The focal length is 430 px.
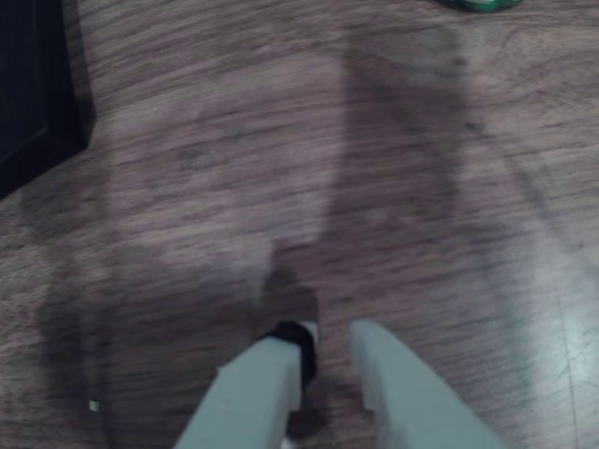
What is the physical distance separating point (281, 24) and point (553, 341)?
14.4cm

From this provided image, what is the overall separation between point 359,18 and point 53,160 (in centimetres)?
12.3

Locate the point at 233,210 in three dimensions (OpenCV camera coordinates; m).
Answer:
(-0.018, 0.000, 0.131)

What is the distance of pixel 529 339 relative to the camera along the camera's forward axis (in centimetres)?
11.4

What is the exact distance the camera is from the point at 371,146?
0.13 metres

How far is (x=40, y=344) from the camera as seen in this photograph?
13.2 cm

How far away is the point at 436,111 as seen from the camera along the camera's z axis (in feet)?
0.42

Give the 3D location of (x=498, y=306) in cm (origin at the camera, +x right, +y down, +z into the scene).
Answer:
(6.4, 2.9, 11.7)

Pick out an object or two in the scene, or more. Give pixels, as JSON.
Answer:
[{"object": "black box", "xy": [33, 84]}]

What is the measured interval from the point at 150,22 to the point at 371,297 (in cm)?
12.9

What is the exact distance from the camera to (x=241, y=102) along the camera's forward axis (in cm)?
13.7

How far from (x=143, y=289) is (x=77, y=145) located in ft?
0.19

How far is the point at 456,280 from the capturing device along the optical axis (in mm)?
120

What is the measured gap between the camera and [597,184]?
4.54 inches

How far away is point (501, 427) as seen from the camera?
11.0 cm
